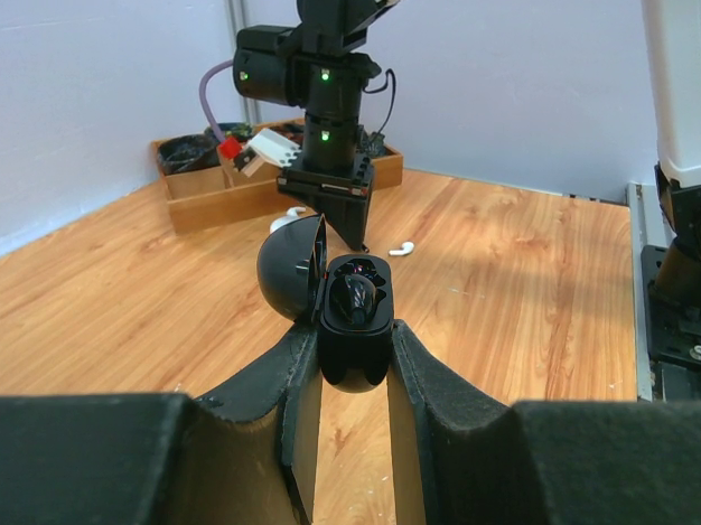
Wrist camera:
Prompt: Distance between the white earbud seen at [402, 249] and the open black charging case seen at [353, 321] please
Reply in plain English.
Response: Around 42.9cm.

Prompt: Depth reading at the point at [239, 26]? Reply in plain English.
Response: Roughly 83.8cm.

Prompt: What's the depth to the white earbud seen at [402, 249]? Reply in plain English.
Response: 53.6cm, roughly.

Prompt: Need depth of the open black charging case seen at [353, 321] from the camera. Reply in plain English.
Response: About 11.2cm.

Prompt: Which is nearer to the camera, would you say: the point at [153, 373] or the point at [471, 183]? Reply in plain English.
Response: The point at [153, 373], I think.

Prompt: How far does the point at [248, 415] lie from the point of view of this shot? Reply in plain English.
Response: Looks like 6.4cm.

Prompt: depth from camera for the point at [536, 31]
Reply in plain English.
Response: Approximately 64.5cm.

